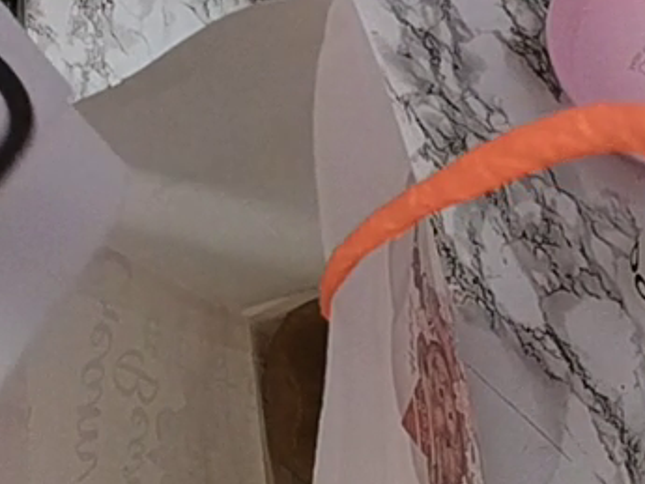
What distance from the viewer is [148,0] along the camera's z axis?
0.499 metres

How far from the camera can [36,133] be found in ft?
0.234

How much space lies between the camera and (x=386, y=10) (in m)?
0.468

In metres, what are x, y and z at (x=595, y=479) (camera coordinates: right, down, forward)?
(0.161, 0.141, 0.342)

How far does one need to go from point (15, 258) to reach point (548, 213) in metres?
0.378

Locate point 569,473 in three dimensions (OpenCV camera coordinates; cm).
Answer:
(14.5, 13.7, 34.5)

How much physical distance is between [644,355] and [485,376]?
0.103 meters

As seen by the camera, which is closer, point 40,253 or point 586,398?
point 40,253

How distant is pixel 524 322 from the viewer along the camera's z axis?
37.9 centimetres

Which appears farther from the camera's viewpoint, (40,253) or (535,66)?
(535,66)

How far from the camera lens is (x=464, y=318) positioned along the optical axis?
1.259 feet

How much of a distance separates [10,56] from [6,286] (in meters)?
0.028

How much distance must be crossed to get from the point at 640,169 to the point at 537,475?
213 millimetres

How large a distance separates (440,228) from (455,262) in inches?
0.95

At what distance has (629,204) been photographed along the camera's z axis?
39.6 cm

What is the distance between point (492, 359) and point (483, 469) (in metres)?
0.066

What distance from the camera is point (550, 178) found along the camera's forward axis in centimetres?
40.8

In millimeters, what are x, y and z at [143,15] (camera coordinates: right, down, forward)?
(-147, -185, 494)

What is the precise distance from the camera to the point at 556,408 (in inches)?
14.15

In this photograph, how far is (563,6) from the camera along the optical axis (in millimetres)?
430

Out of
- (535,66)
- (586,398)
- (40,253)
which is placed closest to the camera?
(40,253)

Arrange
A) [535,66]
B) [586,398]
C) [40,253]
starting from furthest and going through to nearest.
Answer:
[535,66] → [586,398] → [40,253]
